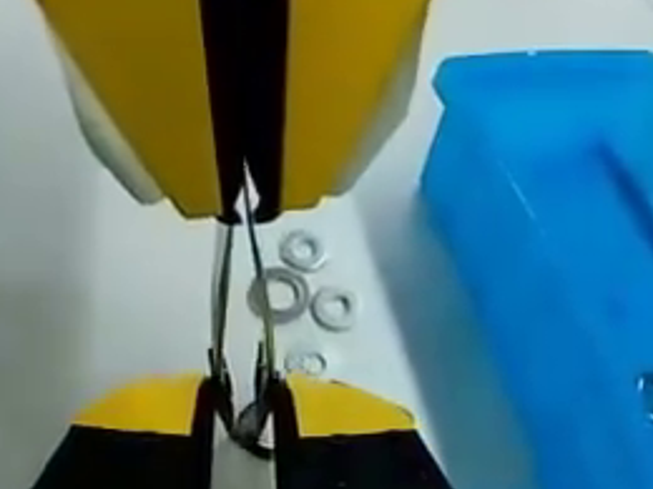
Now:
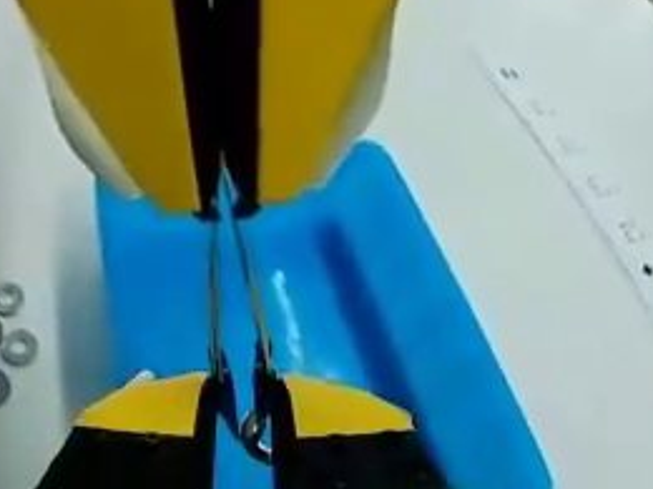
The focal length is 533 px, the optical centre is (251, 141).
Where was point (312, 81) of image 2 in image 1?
moved
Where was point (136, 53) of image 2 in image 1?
moved
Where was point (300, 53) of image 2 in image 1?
moved
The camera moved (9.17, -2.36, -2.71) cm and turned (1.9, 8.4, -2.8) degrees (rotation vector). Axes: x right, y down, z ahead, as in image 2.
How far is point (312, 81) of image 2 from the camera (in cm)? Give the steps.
Same point in image 1: it moved, so can't triangulate
Estimated depth ≈ 4.7 cm
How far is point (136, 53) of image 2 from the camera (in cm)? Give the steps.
Same point in image 1: it moved, so can't triangulate
Estimated depth ≈ 4.3 cm
